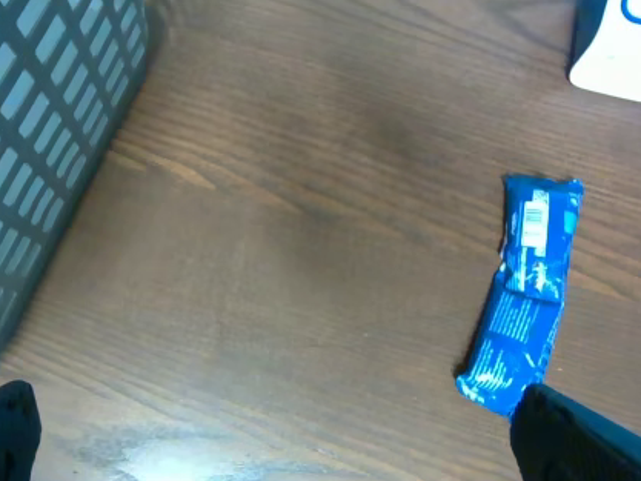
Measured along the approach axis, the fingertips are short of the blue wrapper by 245 millimetres.
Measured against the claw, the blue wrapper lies right.
